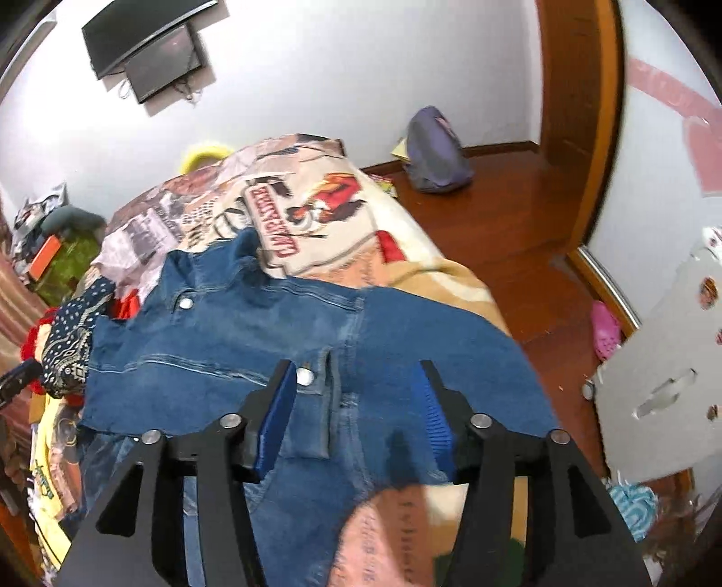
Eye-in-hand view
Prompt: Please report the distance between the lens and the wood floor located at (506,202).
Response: 118.2 centimeters

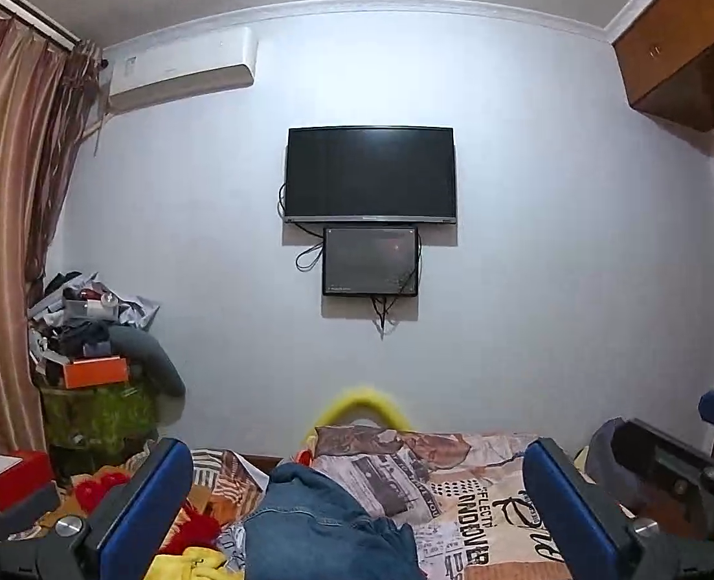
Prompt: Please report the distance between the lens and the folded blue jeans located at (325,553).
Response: 40.2 centimeters

